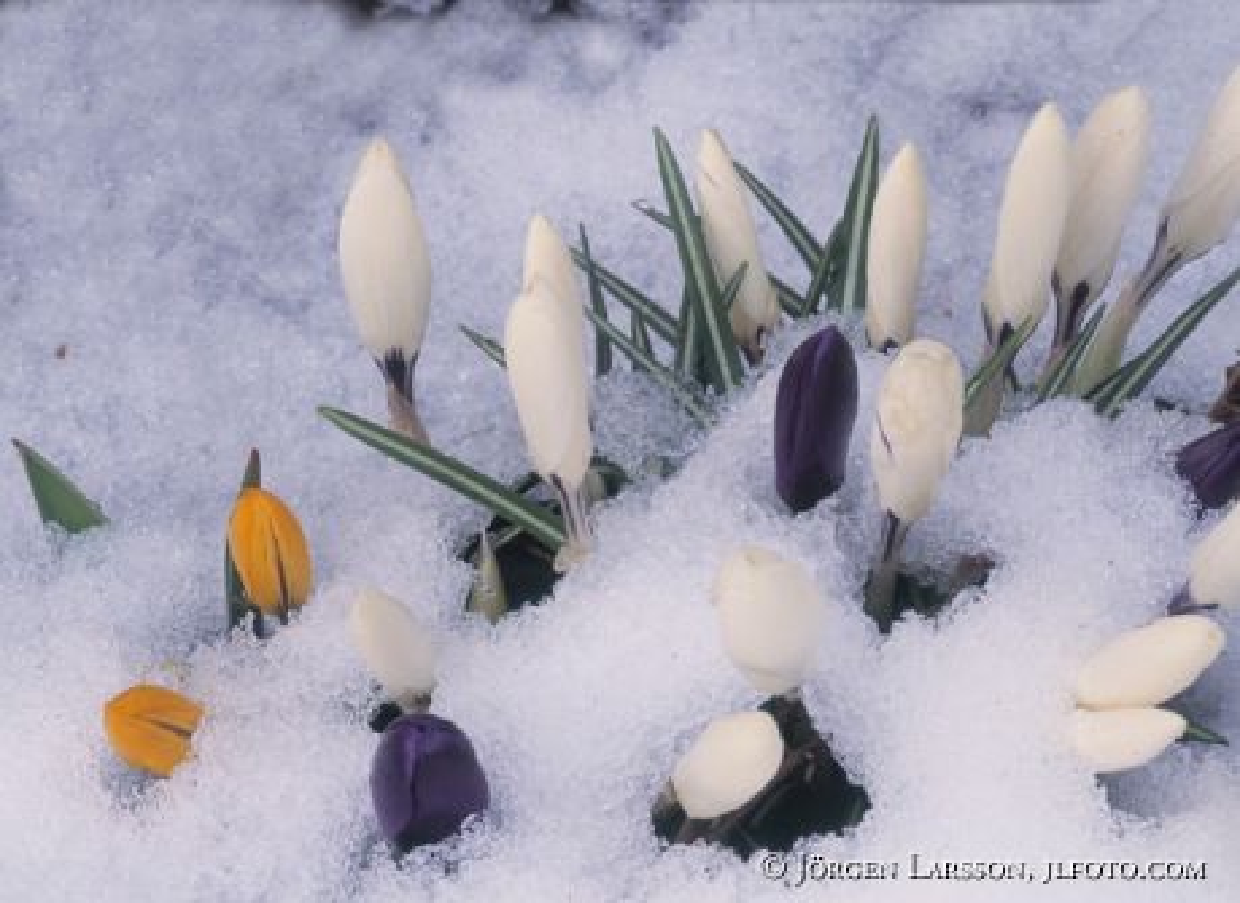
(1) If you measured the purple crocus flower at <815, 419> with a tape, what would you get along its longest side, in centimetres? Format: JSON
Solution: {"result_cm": 3.5}
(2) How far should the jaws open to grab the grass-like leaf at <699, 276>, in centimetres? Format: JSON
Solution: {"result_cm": 0.6}
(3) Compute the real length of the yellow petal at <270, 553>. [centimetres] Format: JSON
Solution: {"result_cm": 2.6}
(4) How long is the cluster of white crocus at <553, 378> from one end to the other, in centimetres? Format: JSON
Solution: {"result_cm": 6.5}
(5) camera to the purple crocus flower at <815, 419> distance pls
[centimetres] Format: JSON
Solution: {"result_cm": 56.1}
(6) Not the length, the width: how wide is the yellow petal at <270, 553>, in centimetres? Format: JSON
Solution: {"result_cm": 1.4}
